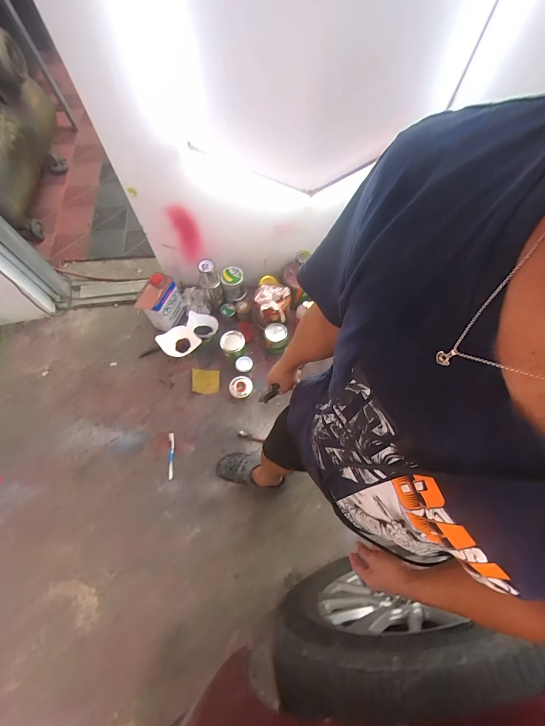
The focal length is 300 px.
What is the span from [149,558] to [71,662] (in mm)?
379

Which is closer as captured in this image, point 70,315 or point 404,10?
point 404,10

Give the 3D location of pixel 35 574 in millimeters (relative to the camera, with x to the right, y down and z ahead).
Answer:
(-881, 785, 1117)

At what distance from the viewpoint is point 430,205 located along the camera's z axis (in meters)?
0.195

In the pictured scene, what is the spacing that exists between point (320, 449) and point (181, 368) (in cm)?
113.3

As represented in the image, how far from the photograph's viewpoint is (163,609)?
1.102 metres

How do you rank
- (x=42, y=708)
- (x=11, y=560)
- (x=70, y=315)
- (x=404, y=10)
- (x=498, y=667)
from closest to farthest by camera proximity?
(x=498, y=667) → (x=404, y=10) → (x=42, y=708) → (x=11, y=560) → (x=70, y=315)

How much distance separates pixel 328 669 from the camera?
54.8 centimetres

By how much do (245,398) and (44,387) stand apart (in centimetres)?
88.7

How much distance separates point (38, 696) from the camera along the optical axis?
3.196 feet

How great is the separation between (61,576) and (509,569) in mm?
1472

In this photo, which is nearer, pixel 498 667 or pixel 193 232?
pixel 498 667

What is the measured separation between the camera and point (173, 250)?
1.362 meters

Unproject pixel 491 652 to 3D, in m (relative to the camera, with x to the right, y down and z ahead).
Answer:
(0.356, 0.471, 0.489)

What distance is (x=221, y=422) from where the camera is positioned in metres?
1.325

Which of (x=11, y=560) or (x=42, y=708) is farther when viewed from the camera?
(x=11, y=560)

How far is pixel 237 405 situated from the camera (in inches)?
53.64

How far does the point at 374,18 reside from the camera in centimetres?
78.4

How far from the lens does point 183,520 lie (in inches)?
46.23

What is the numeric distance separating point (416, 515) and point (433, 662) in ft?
1.478

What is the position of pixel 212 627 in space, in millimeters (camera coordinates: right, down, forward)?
(-220, 969, 1100)

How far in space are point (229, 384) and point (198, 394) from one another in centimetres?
15.4

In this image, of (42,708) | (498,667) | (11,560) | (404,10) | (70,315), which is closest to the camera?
(498,667)
